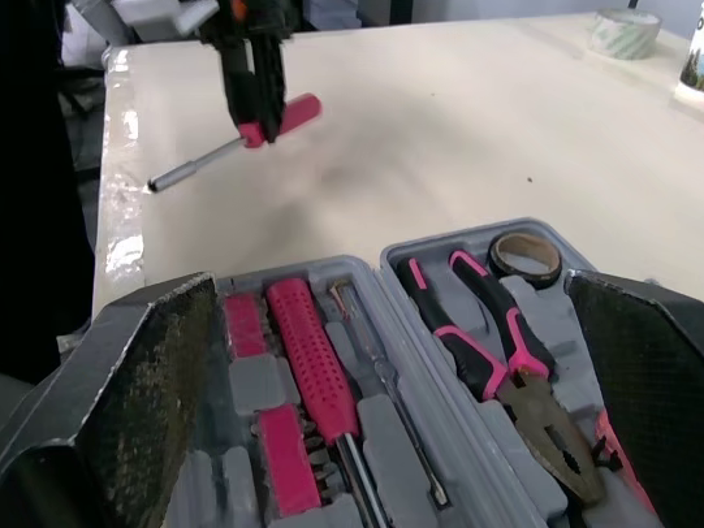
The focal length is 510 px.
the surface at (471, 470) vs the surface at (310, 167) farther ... the surface at (310, 167)
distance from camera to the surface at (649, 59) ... 701 millimetres
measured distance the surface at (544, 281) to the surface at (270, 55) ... 226 millimetres
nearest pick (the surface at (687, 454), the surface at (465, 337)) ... the surface at (687, 454)
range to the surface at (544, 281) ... 297 millimetres
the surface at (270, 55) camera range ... 337 millimetres
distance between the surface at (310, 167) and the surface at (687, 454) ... 366 millimetres
